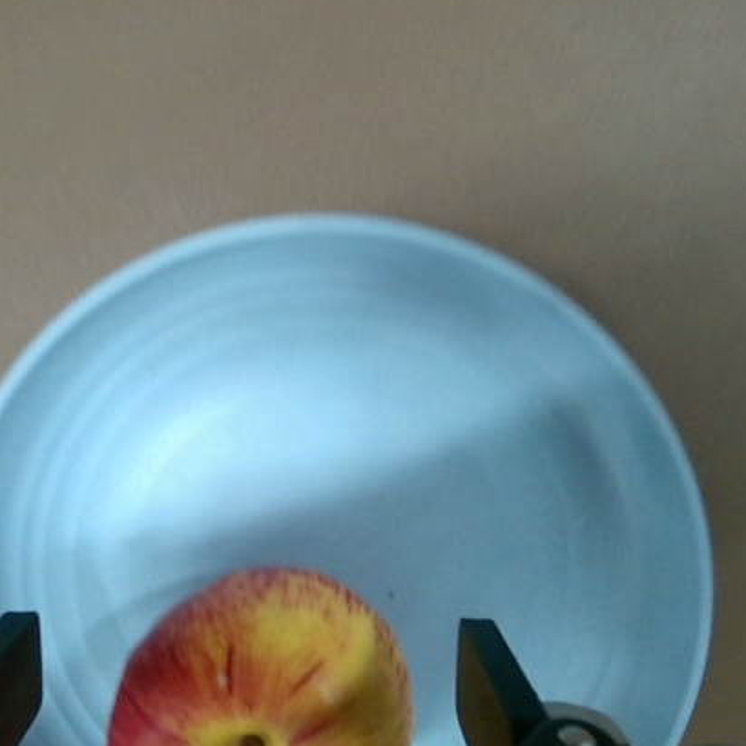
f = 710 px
What lateral and vertical jog brings the TCP onto the line toward the blue plate seen at column 352, row 398?

right: 1 in / up: 2 in

For this image, determine the depth of the apple seen at column 263, row 708.

6 in

